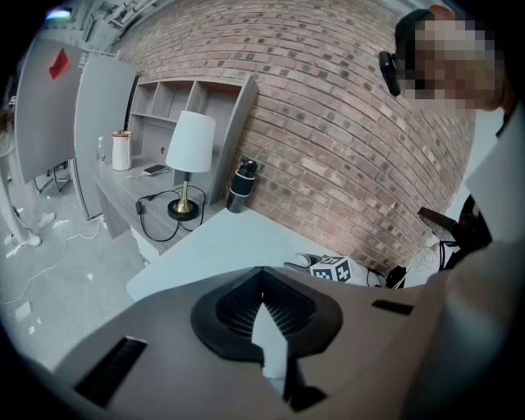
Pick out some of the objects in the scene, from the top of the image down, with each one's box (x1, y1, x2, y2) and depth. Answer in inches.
- grey partition panel: [209, 75, 258, 203], 19.0 in
- white table lamp: [166, 111, 216, 221], 12.5 in
- black water bottle: [226, 159, 258, 213], 20.0 in
- smartphone: [143, 164, 168, 176], 23.9 in
- black and white marker cube: [310, 257, 354, 283], 9.6 in

